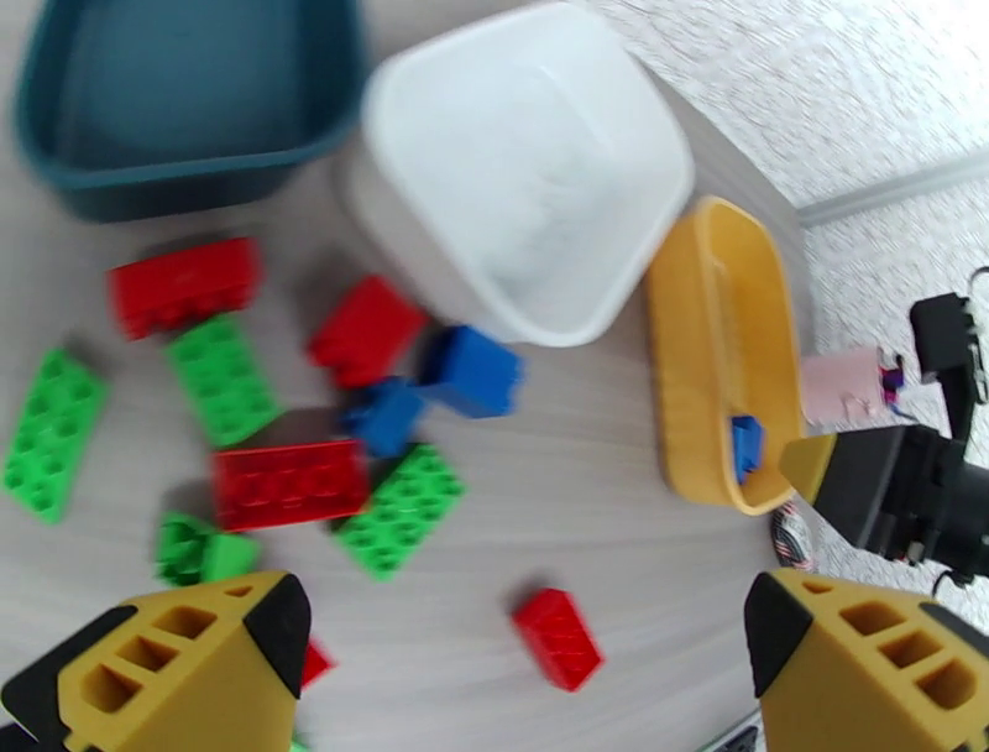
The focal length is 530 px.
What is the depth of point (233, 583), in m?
0.079
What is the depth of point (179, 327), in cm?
18.8
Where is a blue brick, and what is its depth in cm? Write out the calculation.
Pixel: (471, 374)
Opposite edges: (430, 353), (513, 393)
Size in pixels = √((513 - 430)² + (393 - 353)²) = 92 px
Physical size ≈ 4.5 cm
Depth = focal length · physical size / size in pixels = 530 · 4.5 / 92 = 25.9 cm
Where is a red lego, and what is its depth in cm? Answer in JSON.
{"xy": [160, 293], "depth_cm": 16.1}
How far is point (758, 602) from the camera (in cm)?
8.8
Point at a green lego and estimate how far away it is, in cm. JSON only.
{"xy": [210, 356], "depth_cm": 18.2}
